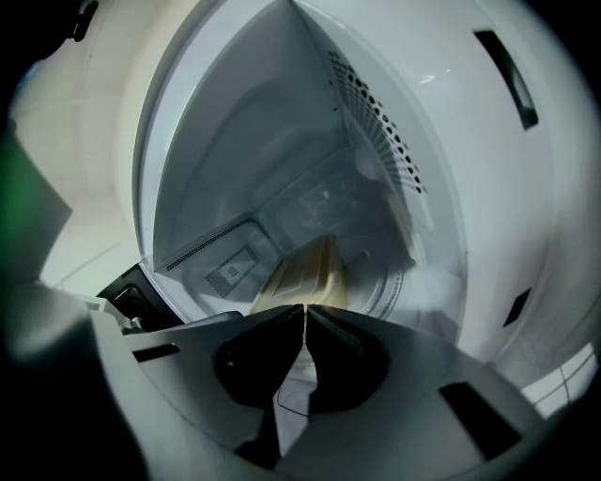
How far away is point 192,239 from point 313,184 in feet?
0.82

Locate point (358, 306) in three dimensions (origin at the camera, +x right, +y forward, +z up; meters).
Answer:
(0.057, 0.133, -0.071)

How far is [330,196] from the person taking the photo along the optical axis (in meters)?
0.29

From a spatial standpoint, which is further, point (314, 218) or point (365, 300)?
point (314, 218)

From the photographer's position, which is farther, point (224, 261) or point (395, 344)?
point (224, 261)

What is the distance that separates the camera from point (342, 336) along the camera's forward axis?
0.218ft

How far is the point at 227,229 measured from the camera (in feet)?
0.92

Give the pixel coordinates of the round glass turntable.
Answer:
(401, 287)

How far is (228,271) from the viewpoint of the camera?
278 millimetres

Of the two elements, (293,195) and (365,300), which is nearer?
(365,300)

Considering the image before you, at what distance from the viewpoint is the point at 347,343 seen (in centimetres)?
6.2

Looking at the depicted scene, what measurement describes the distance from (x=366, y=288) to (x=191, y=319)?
0.25 m

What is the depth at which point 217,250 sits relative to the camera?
259 millimetres

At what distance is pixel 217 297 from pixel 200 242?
10.5 centimetres

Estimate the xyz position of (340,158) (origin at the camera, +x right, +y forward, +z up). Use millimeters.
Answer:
(70, 243, 150)

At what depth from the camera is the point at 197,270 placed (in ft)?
0.69

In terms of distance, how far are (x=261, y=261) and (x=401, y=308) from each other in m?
0.32

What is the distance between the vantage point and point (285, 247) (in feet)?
1.27
